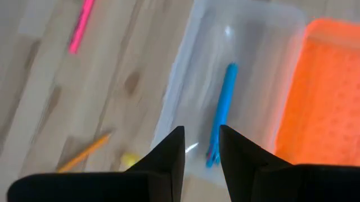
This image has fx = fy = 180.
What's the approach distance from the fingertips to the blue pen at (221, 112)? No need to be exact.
About 0.11 m
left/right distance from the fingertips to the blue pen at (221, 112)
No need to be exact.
0.04 m right
